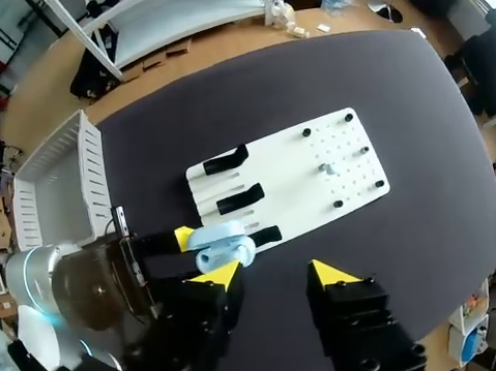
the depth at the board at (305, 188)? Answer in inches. The camera is 12.9 inches from the board at (305, 188).
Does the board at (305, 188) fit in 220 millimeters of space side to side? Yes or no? yes
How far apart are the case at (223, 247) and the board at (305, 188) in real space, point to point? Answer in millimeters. Best guess: 187 millimeters.
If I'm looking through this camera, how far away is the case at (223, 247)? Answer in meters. 0.167 meters.
